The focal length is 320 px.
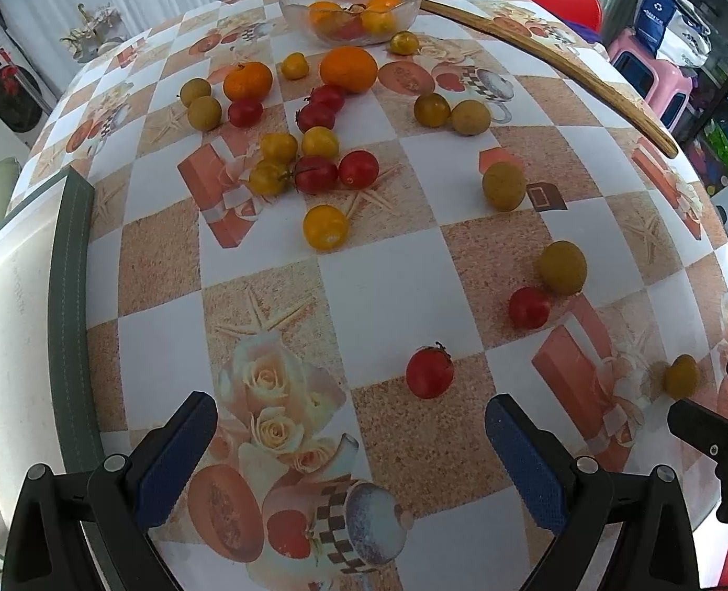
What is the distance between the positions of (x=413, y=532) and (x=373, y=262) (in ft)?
0.42

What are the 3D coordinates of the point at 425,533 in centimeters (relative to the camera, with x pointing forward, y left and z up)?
(11.3, -2.9, -10.5)

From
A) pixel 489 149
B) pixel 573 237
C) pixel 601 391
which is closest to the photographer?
pixel 601 391

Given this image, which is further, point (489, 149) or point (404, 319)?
point (489, 149)

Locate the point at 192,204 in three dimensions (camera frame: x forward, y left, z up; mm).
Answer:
(171, 103, 56)

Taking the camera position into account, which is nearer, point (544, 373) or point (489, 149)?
point (544, 373)

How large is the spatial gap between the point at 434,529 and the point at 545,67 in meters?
0.36

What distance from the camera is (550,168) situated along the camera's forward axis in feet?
0.57

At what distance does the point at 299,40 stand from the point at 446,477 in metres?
0.35

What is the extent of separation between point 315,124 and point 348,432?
167mm

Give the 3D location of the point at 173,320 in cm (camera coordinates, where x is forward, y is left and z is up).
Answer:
(14.8, 10.0, -1.3)

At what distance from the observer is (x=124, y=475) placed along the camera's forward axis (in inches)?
2.11

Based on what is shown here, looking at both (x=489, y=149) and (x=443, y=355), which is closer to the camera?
(x=443, y=355)

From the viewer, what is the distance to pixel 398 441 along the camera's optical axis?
0.421 ft

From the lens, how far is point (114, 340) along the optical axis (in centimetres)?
14.6

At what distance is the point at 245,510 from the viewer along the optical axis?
0.12m

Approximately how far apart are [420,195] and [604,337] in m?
0.13

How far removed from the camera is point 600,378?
0.431 ft

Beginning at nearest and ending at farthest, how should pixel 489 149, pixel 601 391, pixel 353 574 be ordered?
1. pixel 353 574
2. pixel 601 391
3. pixel 489 149

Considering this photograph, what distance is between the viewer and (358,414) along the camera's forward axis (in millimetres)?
132

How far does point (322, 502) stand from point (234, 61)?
0.34 meters

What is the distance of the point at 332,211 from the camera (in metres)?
0.15

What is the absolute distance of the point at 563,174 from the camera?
171 millimetres
